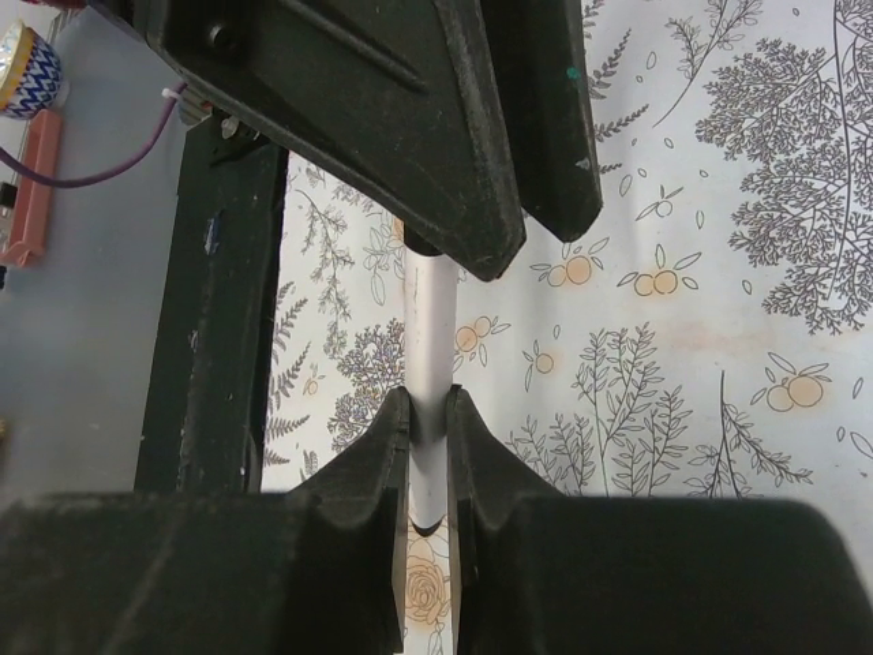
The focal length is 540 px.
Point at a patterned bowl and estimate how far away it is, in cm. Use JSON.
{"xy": [32, 81], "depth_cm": 63.2}
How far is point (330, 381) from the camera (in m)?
0.298
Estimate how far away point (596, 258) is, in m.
0.228
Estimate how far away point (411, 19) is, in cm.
9.1
